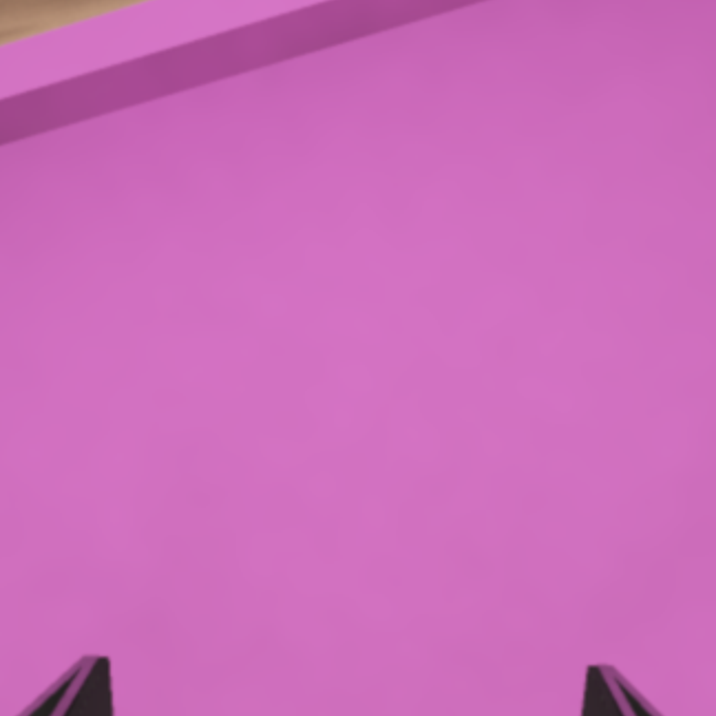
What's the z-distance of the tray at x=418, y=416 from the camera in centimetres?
14.3 cm

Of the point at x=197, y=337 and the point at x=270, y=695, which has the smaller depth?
the point at x=197, y=337

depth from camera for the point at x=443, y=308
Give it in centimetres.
13.7 cm

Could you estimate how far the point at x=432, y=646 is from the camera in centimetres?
15.7 cm

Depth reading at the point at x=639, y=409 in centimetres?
14.2 cm

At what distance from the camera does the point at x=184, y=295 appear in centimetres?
13.7 cm

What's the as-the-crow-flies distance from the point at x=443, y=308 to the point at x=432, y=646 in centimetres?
7.6 cm

